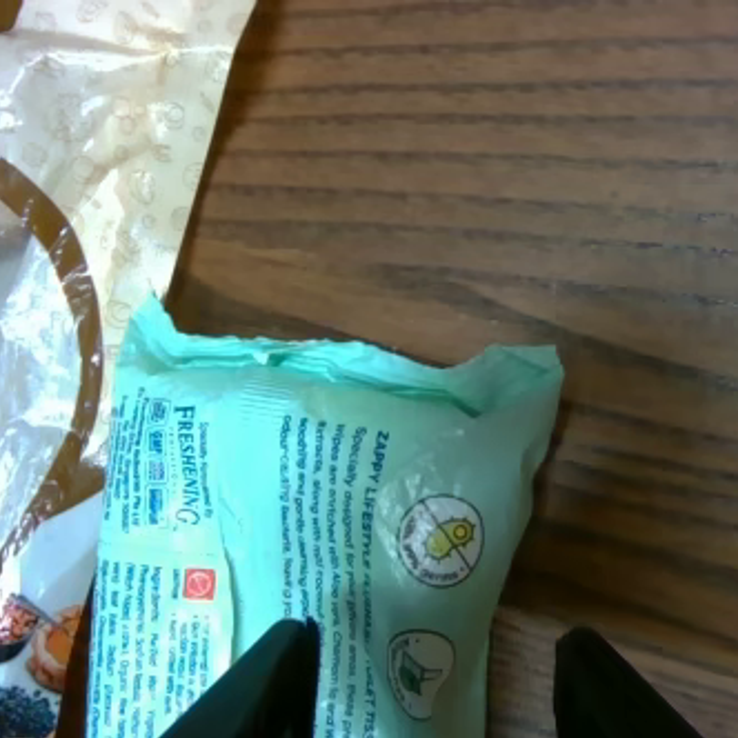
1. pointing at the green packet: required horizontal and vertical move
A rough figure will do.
2cm left and 1cm up in the gripper's own frame.
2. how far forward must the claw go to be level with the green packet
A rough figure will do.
About 2cm along the axis.
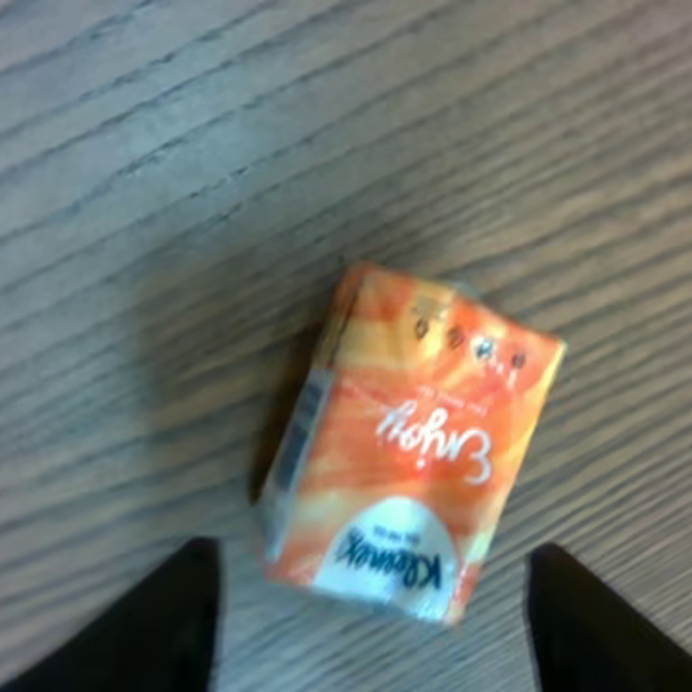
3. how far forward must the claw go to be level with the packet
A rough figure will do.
About 5cm along the axis.
